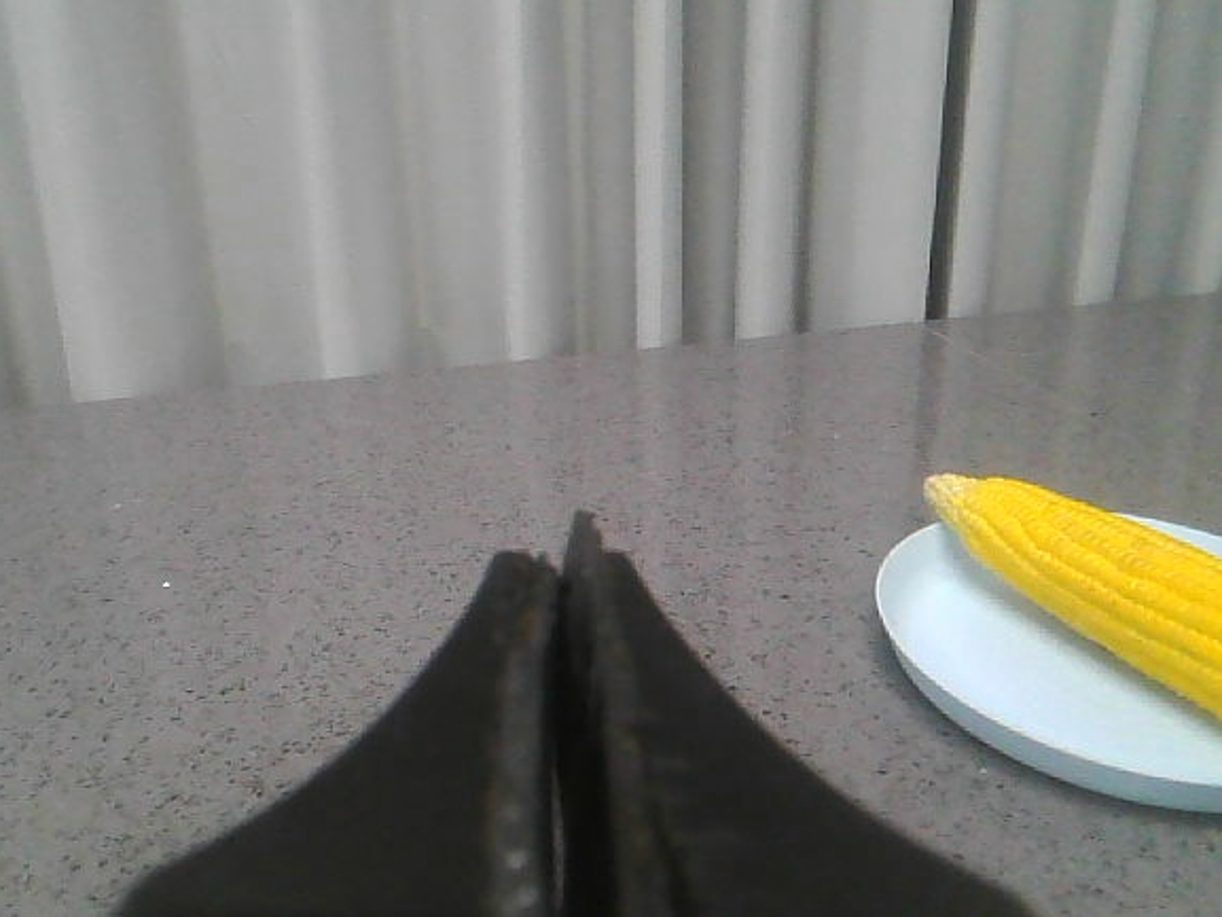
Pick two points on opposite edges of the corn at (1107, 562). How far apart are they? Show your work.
Real size ≈ 4.7 cm
Opposite edges: (1069, 625), (1132, 522)
Apparent size = √((1132 - 1069)² + (625 - 522)²) = 121 px
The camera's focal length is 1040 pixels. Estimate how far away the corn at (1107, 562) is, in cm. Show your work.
Depth = focal length × real size / apparent size = 1040 × 4.7 / 121 = 40.4 cm
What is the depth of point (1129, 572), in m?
0.386
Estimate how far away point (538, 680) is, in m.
0.091
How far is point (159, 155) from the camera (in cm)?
71.9
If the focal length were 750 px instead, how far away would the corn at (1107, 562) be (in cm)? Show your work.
Depth = focal length × real size / apparent size = 750 × 4.7 / 121 = 29.1 cm
